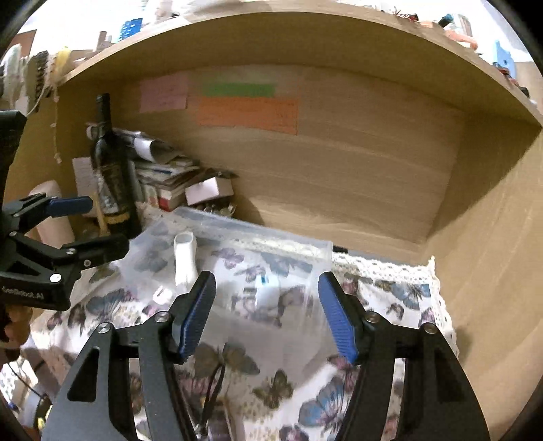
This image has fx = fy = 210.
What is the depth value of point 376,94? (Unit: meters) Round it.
Roughly 0.27m.
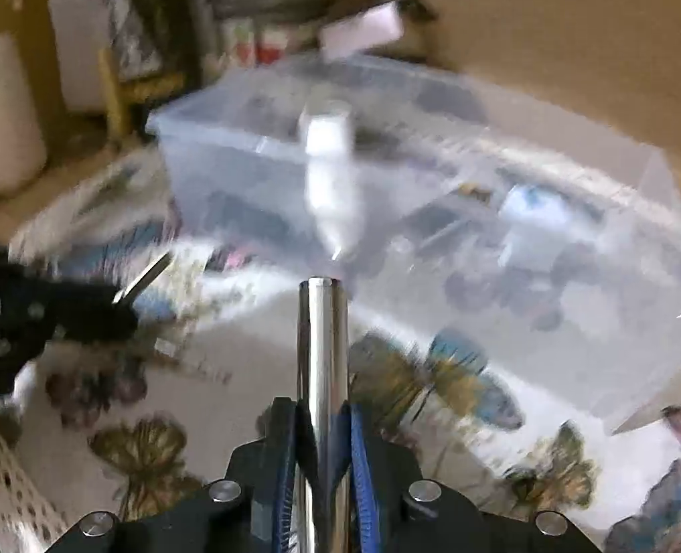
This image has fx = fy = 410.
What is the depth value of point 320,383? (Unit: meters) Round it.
Roughly 0.11m.
